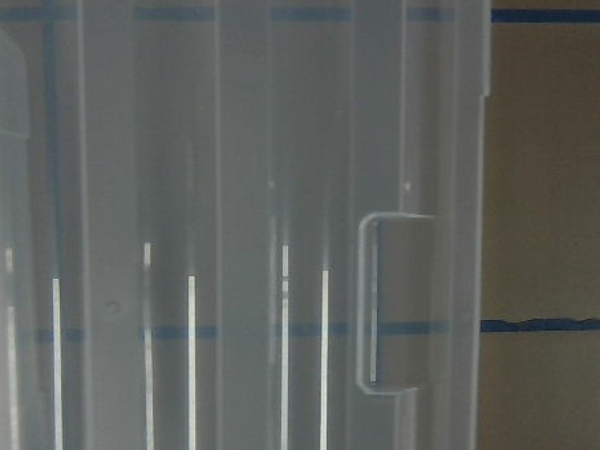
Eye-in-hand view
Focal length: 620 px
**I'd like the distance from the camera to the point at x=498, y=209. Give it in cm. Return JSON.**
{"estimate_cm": 47.9}

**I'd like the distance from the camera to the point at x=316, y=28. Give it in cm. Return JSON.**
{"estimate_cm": 47.3}

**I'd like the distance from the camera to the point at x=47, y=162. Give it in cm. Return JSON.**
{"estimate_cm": 47.4}

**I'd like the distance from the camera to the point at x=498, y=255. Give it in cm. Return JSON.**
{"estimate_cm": 48.0}

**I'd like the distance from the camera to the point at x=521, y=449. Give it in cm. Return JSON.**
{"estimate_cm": 48.5}

